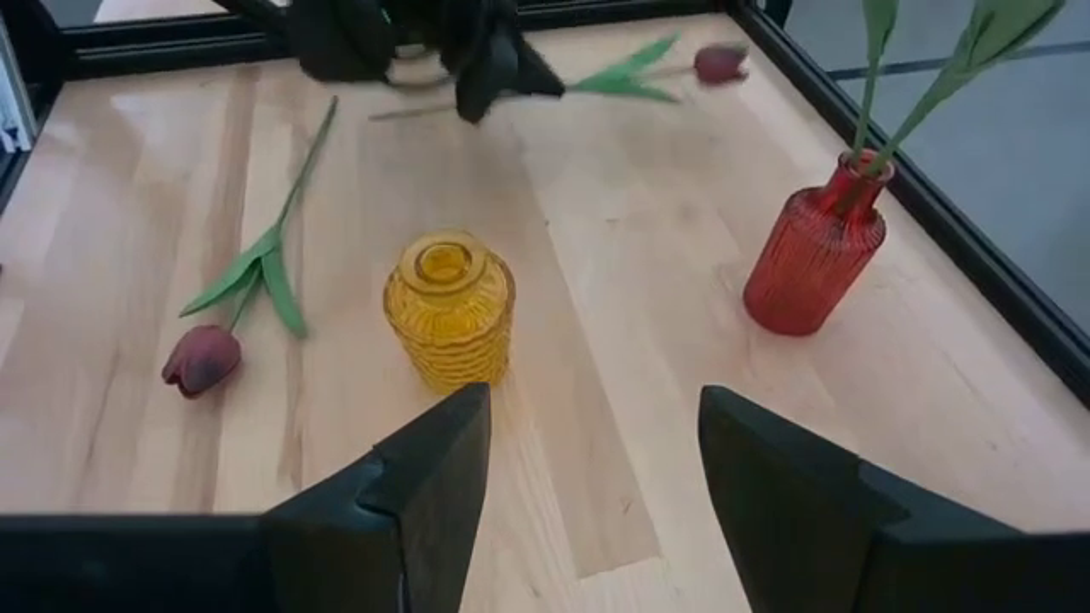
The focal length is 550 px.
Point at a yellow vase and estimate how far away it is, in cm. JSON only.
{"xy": [448, 297], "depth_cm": 28.0}
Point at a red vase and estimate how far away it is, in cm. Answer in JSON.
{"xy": [826, 237], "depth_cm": 31.6}
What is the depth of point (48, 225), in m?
0.429
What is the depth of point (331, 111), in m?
0.524
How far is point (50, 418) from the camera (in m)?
0.334
